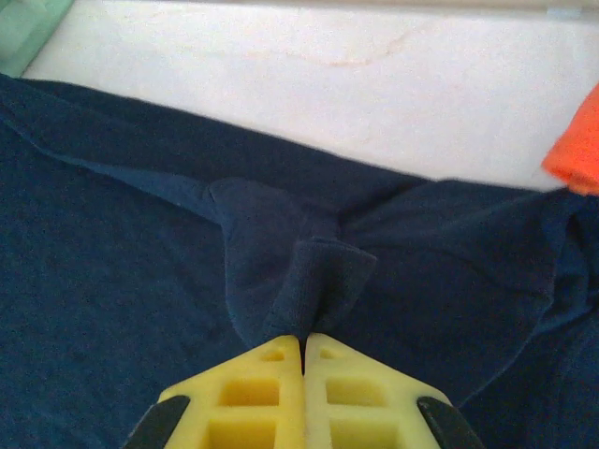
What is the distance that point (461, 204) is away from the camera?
248mm

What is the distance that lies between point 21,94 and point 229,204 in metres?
0.32

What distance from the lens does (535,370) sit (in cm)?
20.4

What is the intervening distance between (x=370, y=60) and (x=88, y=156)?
28.1 centimetres

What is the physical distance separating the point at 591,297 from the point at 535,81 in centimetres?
16.2

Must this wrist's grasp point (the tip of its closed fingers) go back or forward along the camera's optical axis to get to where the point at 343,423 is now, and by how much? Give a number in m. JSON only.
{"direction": "back", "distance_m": 0.035}

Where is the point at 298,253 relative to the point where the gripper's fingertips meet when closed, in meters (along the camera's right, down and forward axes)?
(-0.001, -0.026, 0.007)

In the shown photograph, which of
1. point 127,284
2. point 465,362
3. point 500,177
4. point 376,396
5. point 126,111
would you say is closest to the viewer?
point 376,396

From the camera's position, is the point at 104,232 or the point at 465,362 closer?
the point at 465,362

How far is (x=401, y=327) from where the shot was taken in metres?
0.23

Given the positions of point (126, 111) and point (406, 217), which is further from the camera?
point (126, 111)

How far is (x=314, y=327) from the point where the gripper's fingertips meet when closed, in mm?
12

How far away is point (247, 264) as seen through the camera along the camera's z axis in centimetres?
23.3

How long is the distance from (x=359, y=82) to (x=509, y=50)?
0.12 m

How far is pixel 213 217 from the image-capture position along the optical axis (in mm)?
294

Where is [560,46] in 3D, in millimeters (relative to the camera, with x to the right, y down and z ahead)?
(200, -136, 277)

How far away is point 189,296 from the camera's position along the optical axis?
284 mm

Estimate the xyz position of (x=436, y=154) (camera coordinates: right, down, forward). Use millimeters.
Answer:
(103, -52, 272)

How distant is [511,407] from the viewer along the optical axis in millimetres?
202

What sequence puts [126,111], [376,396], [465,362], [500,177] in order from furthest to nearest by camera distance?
[126,111], [500,177], [465,362], [376,396]

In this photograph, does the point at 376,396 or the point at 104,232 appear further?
the point at 104,232

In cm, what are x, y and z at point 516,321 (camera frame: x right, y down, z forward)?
(12.6, 5.6, 21.0)

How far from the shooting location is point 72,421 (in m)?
0.27

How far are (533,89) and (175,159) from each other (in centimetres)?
29.5

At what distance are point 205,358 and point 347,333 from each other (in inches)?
4.14

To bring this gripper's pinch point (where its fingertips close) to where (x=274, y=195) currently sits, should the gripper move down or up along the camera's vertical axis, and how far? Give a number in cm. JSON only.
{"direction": "up", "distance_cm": 5.6}

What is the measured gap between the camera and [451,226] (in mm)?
237
